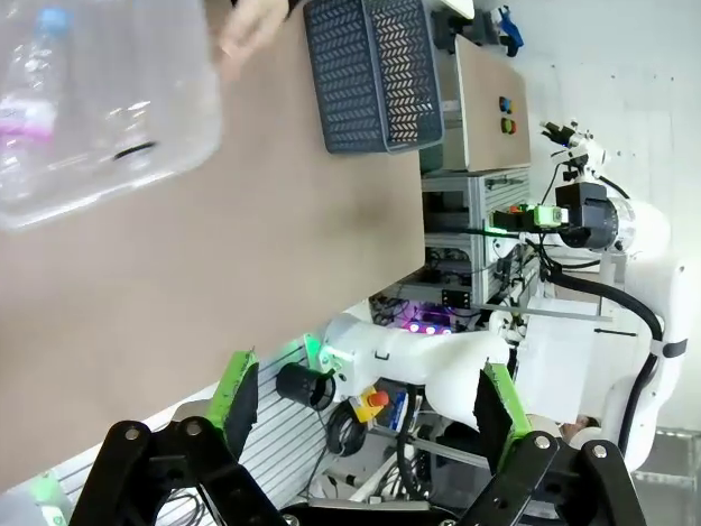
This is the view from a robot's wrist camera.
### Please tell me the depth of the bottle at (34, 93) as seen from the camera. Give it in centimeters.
31.4

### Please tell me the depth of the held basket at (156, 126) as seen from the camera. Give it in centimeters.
44.2

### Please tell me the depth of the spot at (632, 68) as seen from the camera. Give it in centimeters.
226.4

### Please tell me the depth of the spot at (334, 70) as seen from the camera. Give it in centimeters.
60.4

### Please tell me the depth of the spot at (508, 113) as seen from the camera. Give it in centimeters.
211.6

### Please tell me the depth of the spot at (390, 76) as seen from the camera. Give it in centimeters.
74.4

